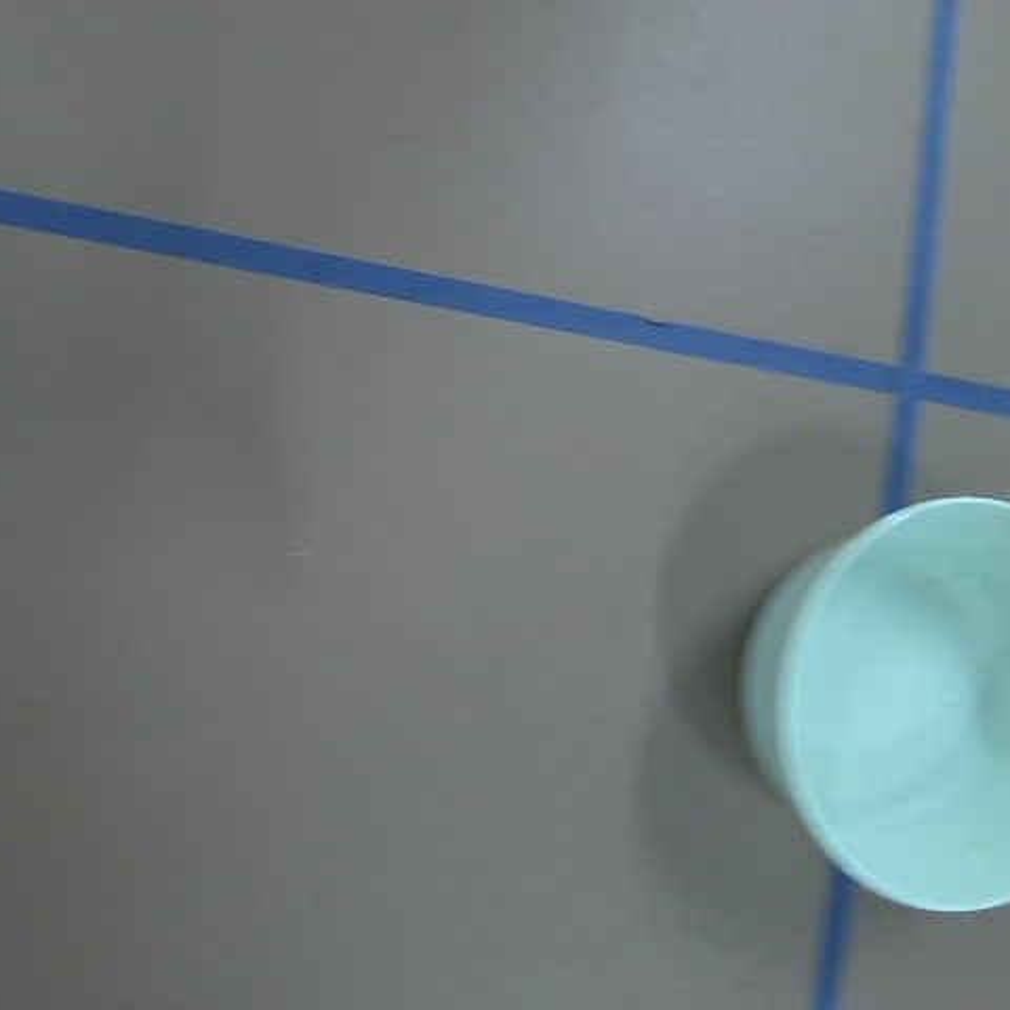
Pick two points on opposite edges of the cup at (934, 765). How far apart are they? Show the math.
Actual size ~ 12.1 cm
Opposite edges: (934, 501), (934, 910)
Apparent size = 910 - 501 = 409 px
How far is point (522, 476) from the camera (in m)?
0.312
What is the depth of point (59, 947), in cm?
28.1
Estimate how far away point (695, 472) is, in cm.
32.1
